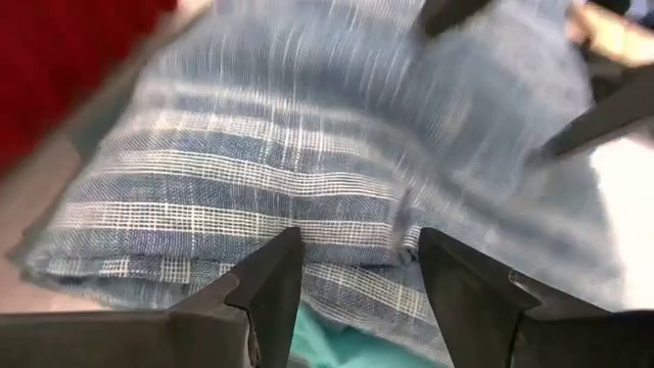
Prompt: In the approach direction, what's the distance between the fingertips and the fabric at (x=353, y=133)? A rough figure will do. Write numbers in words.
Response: Five centimetres

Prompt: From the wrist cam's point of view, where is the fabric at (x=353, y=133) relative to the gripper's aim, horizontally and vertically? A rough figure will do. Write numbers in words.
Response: Zero centimetres left, three centimetres up

